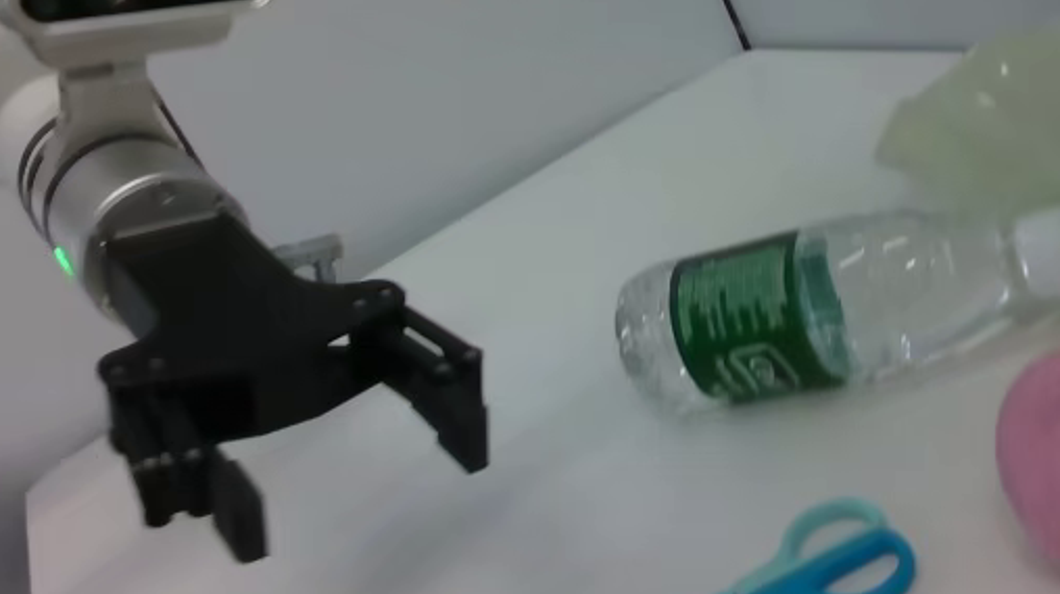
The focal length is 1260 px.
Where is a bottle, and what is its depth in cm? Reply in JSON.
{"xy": [852, 301], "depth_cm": 45.9}
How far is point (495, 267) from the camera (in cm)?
79.8
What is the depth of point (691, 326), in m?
0.48
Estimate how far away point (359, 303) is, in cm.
41.5
